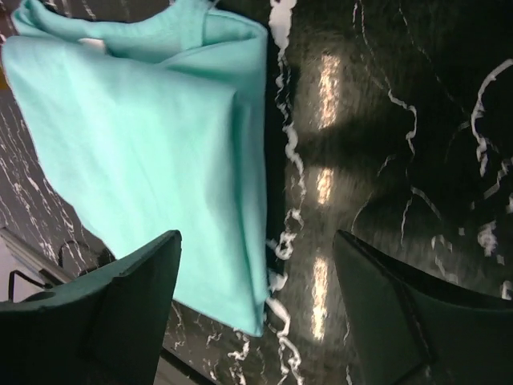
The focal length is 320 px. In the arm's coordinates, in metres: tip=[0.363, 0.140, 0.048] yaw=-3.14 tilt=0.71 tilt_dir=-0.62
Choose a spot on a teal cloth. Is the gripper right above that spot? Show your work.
Teal cloth: pixel (147, 128)
Spot straight below the gripper: (293, 205)
Offset right in the picture ≈ -0.075 m
Offset up in the picture ≈ 0.040 m
Picture right, in the arm's axes = (cos(yaw), sin(yaw)) = (cos(-3.14), sin(-3.14)) = (-1.000, -0.002)
Picture up, in the arm's axes = (-sin(yaw), cos(yaw)) = (0.002, -1.000)
Move = offset right × picture right + offset up × picture up = -0.075 × (-1.000, -0.002) + 0.040 × (0.002, -1.000) = (0.075, -0.040) m
Goal = tip + move = (0.363, 0.140) + (0.075, -0.040) = (0.438, 0.100) m
Length of the move = √(0.075² + (-0.040)²) = 0.085 m
Lined up (within 0.02 m)? 0.085 ≥ 0.02, so no
